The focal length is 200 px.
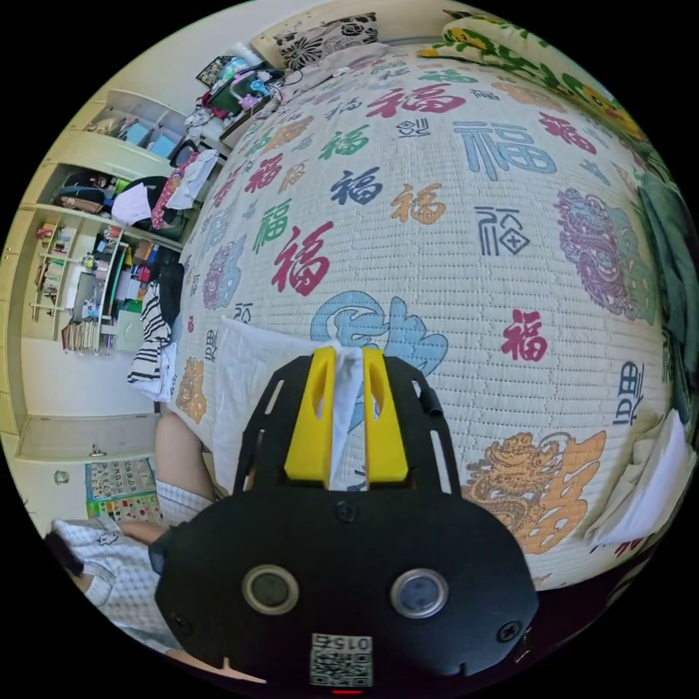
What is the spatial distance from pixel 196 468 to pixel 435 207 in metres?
0.728

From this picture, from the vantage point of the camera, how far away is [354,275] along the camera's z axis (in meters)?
0.216

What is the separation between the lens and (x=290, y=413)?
0.078 meters

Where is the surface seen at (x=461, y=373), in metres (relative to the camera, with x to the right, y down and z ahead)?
(0.096, 0.015, 0.164)

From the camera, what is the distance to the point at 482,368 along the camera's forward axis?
15.5cm

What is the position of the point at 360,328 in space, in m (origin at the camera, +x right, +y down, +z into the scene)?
(0.009, -0.028, 0.209)

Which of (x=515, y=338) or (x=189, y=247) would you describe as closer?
(x=515, y=338)

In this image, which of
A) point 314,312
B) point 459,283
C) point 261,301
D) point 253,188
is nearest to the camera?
point 459,283

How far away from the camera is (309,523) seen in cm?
4.1

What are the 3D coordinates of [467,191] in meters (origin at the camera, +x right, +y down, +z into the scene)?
(0.126, -0.179, 0.159)

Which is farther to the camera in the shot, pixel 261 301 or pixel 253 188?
pixel 253 188

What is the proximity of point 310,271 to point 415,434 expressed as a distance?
23.4cm

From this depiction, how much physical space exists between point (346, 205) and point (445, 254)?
0.148 meters

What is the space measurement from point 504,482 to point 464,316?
0.521ft

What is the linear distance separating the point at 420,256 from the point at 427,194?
8.4 centimetres

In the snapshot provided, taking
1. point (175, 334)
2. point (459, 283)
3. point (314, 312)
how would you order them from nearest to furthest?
point (459, 283), point (314, 312), point (175, 334)

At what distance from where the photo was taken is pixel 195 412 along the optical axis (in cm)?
38.8

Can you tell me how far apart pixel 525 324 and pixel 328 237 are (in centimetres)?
23.9

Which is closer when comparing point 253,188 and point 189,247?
point 253,188

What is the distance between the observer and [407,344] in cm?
18.7

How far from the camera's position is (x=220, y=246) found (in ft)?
1.275

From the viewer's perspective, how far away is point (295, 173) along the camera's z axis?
286 mm

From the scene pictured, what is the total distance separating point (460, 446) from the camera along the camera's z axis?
15.9 centimetres
